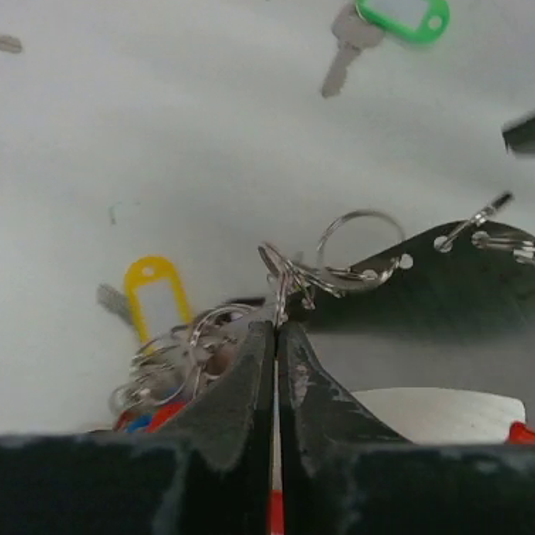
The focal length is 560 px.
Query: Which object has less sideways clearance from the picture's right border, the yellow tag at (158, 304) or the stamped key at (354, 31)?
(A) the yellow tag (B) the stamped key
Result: (B)
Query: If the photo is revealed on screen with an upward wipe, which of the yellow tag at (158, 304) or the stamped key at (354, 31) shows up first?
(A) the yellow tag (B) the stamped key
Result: (A)
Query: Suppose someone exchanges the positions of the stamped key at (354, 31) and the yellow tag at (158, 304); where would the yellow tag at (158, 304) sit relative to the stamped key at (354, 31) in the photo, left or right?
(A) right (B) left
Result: (A)
